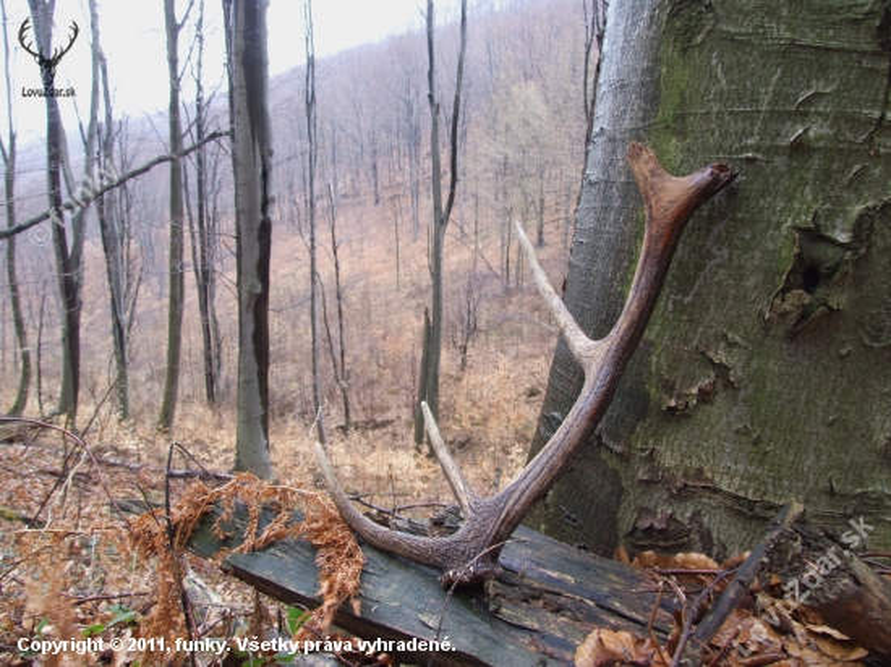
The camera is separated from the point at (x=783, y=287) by 874 millimetres.
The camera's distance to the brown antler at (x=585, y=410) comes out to 929 millimetres.
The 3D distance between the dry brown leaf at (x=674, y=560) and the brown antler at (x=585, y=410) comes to 242 millimetres.
